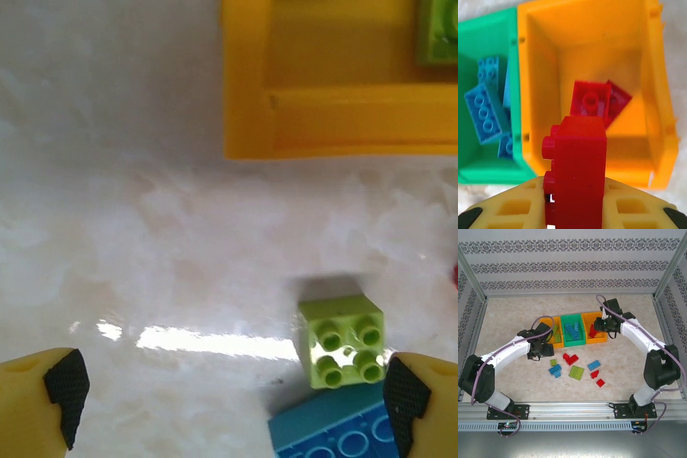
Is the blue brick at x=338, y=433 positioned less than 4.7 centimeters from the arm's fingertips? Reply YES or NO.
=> NO
